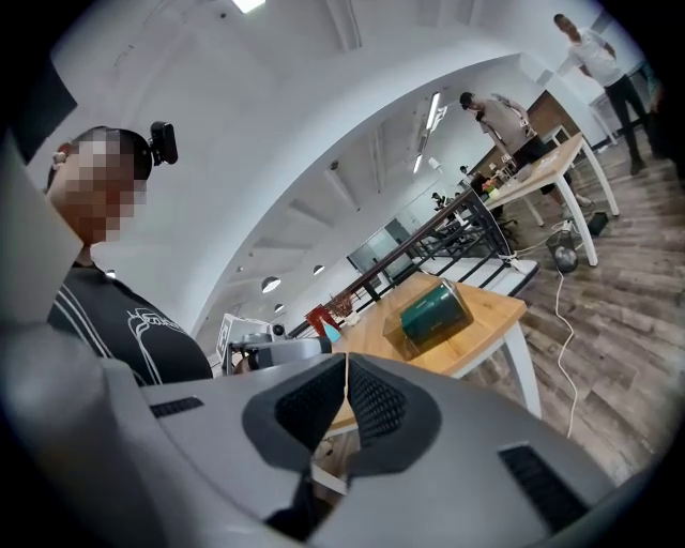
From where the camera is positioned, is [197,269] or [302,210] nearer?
[197,269]

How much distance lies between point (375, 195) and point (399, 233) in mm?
2344

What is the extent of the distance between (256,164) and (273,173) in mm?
378

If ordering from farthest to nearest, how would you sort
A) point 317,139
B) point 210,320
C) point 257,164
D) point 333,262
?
point 333,262 → point 210,320 → point 257,164 → point 317,139

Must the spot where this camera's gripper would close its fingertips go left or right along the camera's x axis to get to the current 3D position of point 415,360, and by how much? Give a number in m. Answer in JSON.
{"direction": "right", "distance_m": 0.194}

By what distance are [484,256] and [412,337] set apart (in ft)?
7.380

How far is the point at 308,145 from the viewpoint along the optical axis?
149.6cm

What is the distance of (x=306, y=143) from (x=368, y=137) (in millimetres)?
3069

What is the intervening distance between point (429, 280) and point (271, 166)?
81.01 inches

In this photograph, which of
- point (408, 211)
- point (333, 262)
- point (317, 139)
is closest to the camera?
point (317, 139)

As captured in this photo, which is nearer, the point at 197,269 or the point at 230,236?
the point at 230,236

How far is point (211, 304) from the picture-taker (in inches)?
93.98

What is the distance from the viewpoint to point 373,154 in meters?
4.208

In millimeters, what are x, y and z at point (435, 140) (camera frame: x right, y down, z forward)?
(3379, -4969, 4574)

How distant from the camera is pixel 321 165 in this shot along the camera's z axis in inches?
63.03

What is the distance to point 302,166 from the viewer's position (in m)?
1.530

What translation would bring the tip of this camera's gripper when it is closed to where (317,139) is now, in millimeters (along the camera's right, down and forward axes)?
(-297, -1519, 1358)

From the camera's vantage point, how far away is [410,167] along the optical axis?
5902 mm

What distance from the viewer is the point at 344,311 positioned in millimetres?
1158

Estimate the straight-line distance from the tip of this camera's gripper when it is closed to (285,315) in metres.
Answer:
9.376

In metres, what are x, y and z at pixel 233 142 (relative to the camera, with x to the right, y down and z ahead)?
(-1.619, -1.899, 1.688)

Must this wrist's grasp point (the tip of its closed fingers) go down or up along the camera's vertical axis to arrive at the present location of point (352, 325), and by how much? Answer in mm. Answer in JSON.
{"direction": "down", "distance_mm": 341}

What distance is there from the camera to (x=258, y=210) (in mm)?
1718

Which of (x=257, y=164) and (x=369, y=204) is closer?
(x=257, y=164)

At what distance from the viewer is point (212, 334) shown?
5036mm

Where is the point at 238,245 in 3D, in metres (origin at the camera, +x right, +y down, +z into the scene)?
(-1.379, -0.353, 1.848)

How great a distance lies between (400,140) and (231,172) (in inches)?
194.17
